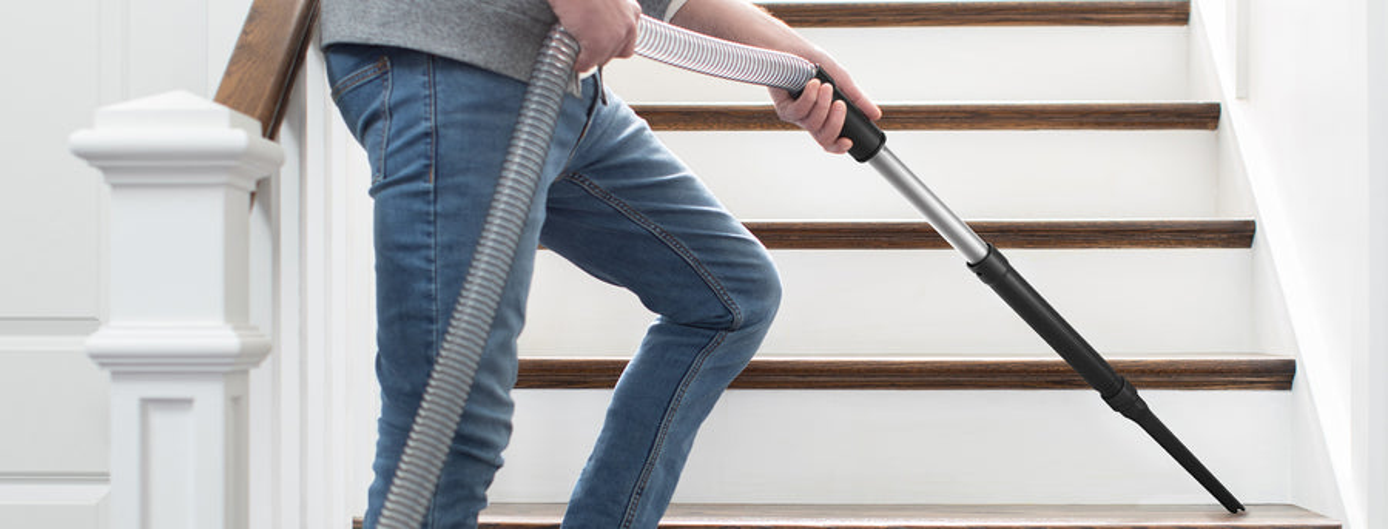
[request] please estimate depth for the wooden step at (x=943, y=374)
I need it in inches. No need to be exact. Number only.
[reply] 73
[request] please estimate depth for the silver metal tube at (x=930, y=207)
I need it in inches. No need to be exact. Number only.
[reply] 64
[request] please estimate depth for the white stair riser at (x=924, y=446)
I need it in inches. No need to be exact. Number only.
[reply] 74
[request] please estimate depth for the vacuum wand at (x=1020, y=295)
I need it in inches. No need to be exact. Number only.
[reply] 65
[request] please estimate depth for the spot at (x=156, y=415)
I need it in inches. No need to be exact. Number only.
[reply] 50
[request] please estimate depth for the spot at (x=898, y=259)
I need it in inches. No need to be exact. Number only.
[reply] 81
